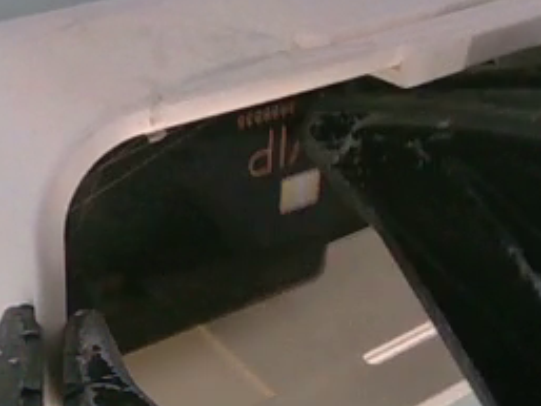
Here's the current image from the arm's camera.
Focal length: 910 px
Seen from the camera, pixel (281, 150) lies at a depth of 21.3 centimeters.
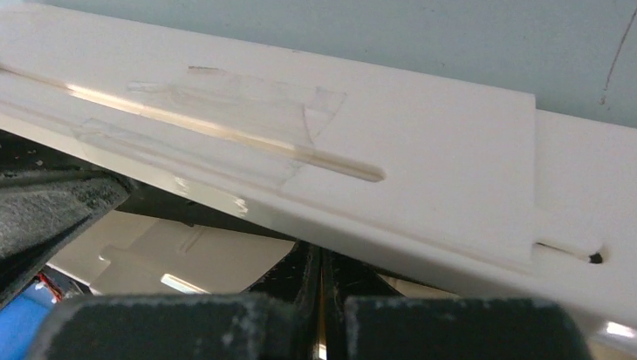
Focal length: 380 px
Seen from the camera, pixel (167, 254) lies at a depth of 16.0 centimeters.
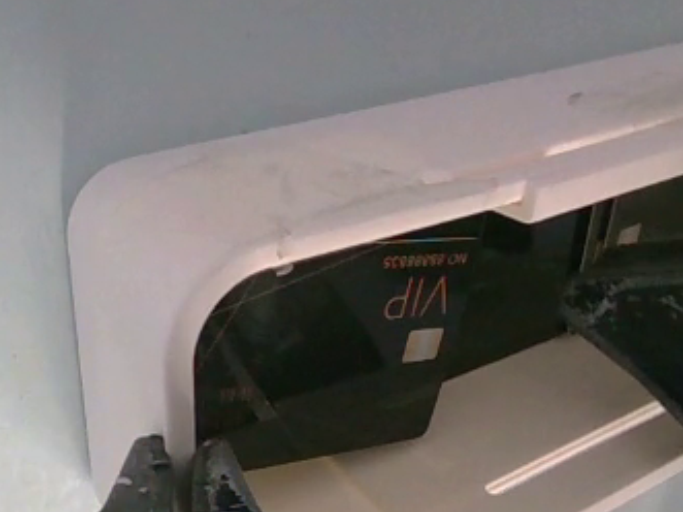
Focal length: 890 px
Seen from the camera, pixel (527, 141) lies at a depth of 18.2 centimeters.
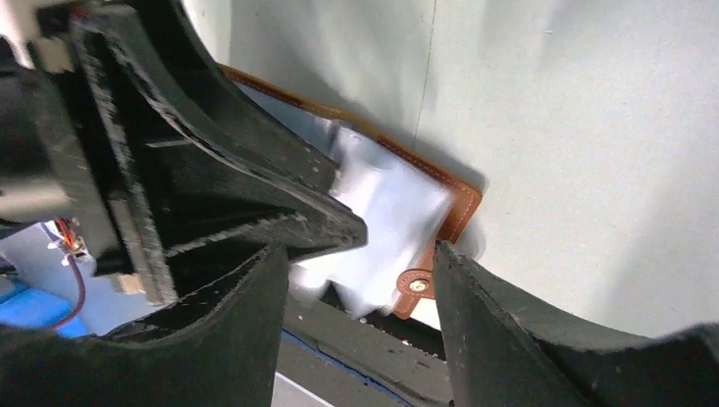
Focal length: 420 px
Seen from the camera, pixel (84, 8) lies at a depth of 13.6 centimeters.
